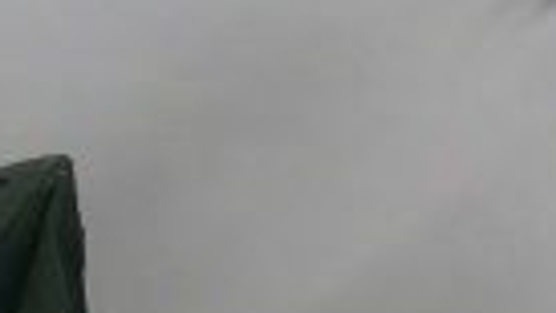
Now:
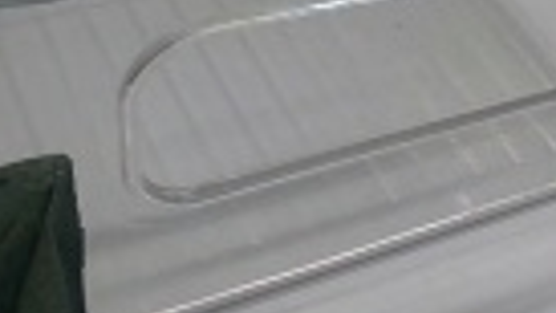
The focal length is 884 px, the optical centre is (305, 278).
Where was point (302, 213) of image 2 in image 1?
out of view
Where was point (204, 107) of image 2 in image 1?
out of view
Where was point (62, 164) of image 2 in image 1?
on the gripper
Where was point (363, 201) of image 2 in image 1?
out of view
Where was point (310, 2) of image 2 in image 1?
out of view
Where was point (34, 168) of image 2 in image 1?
on the gripper
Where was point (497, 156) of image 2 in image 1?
out of view
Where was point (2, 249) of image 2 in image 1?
on the gripper
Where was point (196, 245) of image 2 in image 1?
out of view
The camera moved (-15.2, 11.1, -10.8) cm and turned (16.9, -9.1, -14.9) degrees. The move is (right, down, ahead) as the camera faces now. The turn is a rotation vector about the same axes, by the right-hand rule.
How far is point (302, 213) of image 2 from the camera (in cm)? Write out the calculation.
In image 1: out of view, so can't triangulate
Depth: about 18.1 cm
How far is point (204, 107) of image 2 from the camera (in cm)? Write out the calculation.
In image 1: out of view, so can't triangulate
Depth: about 19.4 cm
